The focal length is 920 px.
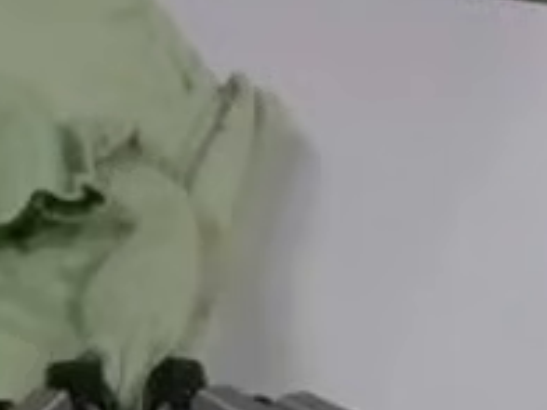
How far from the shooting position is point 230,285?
0.274m

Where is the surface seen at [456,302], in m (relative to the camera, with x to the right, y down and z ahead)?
(0.051, 0.028, 0.268)

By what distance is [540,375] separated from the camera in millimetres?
248

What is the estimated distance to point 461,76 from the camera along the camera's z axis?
43.4 centimetres

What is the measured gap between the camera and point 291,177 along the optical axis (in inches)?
12.56

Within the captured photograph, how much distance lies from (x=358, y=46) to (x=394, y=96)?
0.054 meters

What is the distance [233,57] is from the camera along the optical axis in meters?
0.399

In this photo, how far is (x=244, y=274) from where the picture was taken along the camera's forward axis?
0.902ft

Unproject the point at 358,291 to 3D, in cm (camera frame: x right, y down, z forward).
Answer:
(2.3, 2.5, 26.6)

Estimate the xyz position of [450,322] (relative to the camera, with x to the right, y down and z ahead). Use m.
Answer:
(0.048, 0.032, 0.260)

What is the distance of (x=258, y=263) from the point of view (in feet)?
0.905

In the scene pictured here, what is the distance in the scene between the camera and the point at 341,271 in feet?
0.896

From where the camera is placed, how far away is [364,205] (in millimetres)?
308

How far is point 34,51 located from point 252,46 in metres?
0.099

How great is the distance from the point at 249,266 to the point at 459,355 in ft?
0.218
